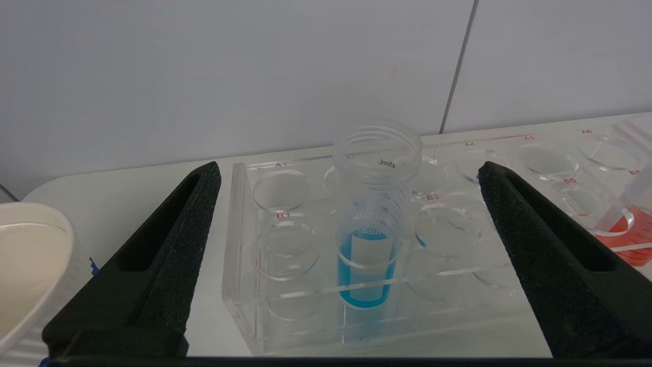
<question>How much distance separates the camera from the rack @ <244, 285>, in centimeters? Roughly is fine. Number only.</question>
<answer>21</answer>
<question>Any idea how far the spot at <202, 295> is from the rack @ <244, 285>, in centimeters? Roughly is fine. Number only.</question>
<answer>4</answer>
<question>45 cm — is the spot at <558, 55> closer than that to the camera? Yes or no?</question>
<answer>Yes.</answer>
